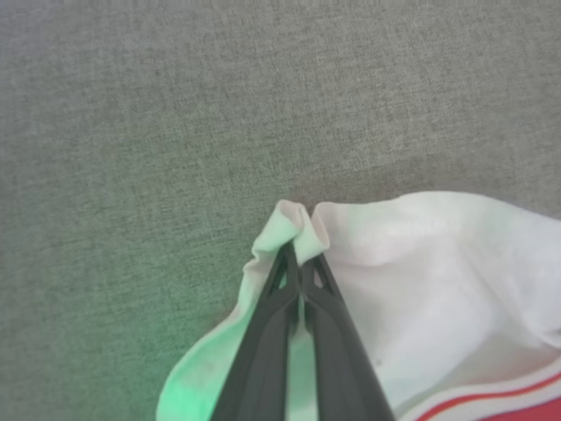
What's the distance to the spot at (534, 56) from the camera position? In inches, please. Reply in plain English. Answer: The spot at (534, 56) appears at a camera distance of 4.8 inches.
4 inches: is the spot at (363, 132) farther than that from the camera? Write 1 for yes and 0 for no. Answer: 1
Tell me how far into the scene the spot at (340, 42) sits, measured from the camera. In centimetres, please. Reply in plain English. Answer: The camera is separated from the spot at (340, 42) by 12.6 centimetres.
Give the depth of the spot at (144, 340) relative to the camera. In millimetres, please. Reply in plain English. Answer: The estimated depth of the spot at (144, 340) from the camera is 126 millimetres.
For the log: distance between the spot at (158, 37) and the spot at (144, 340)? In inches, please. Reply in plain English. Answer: Between the spot at (158, 37) and the spot at (144, 340), the distance is 5.2 inches.
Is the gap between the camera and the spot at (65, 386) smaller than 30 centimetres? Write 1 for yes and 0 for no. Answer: 1
